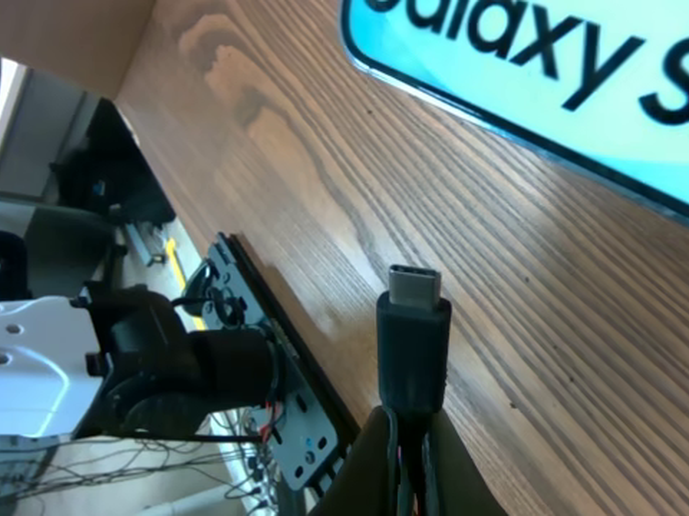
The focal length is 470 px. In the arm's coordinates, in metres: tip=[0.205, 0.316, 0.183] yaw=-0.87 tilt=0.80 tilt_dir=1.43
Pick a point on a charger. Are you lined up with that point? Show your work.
Charger: at (415, 337)
Going straight down, the gripper lands at: (611, 361)
Error right in the picture: about 0.010 m (as if seen from straight overhead; perspective puts the point's pixel left of the landing spot)
Error up in the picture: about 0.019 m
Picture right, in the arm's axes = (cos(yaw), sin(yaw)) = (cos(-0.87), sin(-0.87)) = (0.645, -0.764)
Picture up, in the arm's axes = (-sin(yaw), cos(yaw)) = (0.764, 0.645)
Move = error right * picture right + error up * picture up = 0.010 * (0.645, -0.764) + 0.019 * (0.764, 0.645) = (0.021, 0.005) m
New position = tip + move = (0.205, 0.316) + (0.021, 0.005) = (0.226, 0.321) m
Length of the move = sqrt(0.021^2 + 0.005^2) = 0.022 m
Lined up (within 0.02 m)? 0.022 >= 0.02, so no
